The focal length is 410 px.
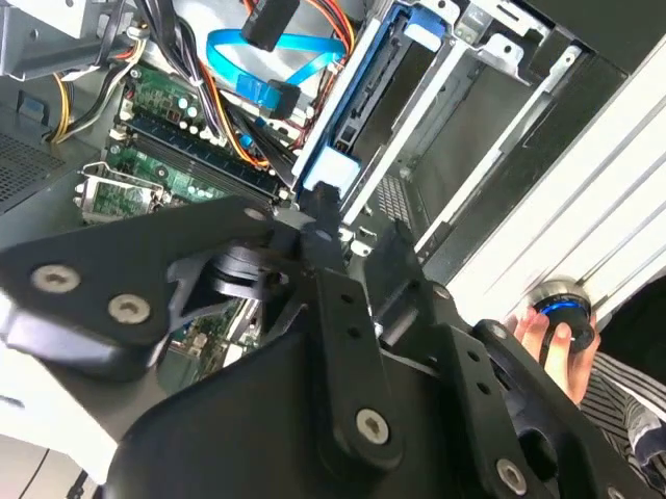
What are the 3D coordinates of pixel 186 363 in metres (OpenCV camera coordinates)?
(-0.150, 0.121, 0.429)

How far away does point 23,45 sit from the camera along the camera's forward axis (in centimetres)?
20.4

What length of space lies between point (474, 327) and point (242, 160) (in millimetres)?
282

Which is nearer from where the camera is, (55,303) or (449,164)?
(55,303)

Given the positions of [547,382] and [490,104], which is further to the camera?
[490,104]

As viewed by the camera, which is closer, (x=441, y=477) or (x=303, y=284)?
(x=441, y=477)

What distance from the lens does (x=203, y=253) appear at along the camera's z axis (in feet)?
0.29

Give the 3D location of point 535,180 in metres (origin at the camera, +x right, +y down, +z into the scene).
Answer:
(0.098, -0.032, 0.197)

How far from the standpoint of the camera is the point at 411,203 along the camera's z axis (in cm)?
32.5

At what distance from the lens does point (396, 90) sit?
0.20 meters

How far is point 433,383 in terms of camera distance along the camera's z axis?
3.50 inches

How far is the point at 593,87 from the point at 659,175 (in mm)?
272

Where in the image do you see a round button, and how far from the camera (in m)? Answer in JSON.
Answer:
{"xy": [562, 309], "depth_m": 0.418}

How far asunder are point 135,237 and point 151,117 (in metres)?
0.30

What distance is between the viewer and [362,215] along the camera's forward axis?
0.26 m

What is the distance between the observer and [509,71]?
198 mm

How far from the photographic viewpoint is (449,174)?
0.962 feet

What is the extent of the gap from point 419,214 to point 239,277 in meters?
0.23
